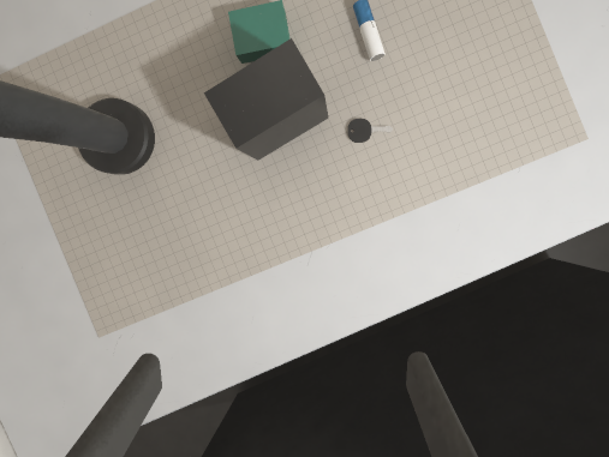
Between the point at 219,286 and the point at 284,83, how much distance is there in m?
0.26

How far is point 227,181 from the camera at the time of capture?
0.48 metres

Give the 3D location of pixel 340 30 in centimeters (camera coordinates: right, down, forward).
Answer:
(4.3, -23.4, 45.4)

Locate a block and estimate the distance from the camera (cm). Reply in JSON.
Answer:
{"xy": [269, 102], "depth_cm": 37.0}

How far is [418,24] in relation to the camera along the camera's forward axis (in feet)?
1.46

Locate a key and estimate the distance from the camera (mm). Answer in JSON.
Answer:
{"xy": [364, 130], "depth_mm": 454}

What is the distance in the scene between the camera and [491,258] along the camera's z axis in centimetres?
45.2

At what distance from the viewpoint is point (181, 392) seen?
0.50m

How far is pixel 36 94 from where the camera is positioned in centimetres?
32.8

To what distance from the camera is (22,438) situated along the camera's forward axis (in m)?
0.53

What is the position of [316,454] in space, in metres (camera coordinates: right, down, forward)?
(0.022, 0.403, 0.705)

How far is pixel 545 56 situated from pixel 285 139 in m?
0.31

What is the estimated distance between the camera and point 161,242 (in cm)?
49.1

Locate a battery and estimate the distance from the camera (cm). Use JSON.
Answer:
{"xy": [369, 29], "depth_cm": 43.3}

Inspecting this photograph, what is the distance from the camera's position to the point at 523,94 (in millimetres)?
437
